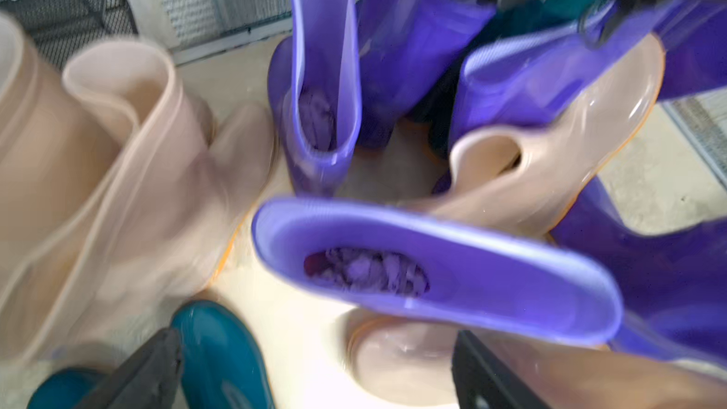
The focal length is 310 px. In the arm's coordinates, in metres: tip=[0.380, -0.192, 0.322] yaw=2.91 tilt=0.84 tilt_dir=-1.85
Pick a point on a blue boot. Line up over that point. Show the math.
Blue boot: at (227, 390)
Going straight down, the gripper lands at: (305, 309)
Error right in the image ≈ -0.077 m
Error up in the image ≈ -0.067 m
Image right, in the arm's axes = (cos(yaw), sin(yaw)) = (cos(2.91), sin(2.91)) = (-0.973, 0.230)
Image up, in the arm's axes = (-sin(yaw), cos(yaw)) = (-0.230, -0.973)
Move = error right × image right + error up × image up = -0.077 × (-0.973, 0.230) + (-0.067) × (-0.230, -0.973) = (0.090, 0.047) m
New position = tip + move = (0.380, -0.192) + (0.090, 0.047) = (0.470, -0.145) m
Length of the move = √(0.090² + 0.047²) = 0.102 m
Already lined up (within 0.02 m)? 0.102 ≥ 0.02, so no
